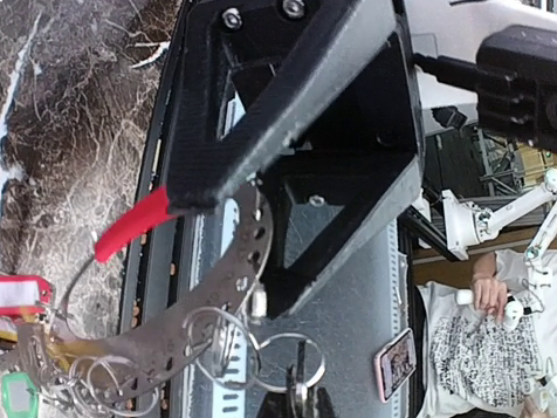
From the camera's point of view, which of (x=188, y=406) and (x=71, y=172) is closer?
(x=71, y=172)

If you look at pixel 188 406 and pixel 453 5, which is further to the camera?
pixel 188 406

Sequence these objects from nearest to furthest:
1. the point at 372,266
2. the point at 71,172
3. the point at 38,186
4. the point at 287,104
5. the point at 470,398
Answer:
the point at 287,104 < the point at 38,186 < the point at 71,172 < the point at 372,266 < the point at 470,398

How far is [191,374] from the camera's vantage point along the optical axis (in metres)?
0.283

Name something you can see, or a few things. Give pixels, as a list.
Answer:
- keyring (176, 320)
- small split ring (289, 361)
- red segment (135, 224)

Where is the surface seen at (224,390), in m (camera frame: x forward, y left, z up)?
(0.305, 0.045, -0.148)

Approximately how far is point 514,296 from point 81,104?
922mm

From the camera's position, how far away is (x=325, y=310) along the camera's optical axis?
44.9 centimetres

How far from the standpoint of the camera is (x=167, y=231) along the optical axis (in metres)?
0.298

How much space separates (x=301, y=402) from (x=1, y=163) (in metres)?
0.220

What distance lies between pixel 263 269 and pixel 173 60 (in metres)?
0.272

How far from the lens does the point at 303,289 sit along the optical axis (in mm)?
118

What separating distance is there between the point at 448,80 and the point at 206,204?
0.095 m

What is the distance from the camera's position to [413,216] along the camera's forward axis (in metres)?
0.714

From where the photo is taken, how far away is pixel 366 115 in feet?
0.459

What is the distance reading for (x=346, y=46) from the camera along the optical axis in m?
0.092

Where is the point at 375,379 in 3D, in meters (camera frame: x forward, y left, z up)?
(0.519, -0.134, -0.240)

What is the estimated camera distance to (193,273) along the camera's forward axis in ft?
1.007
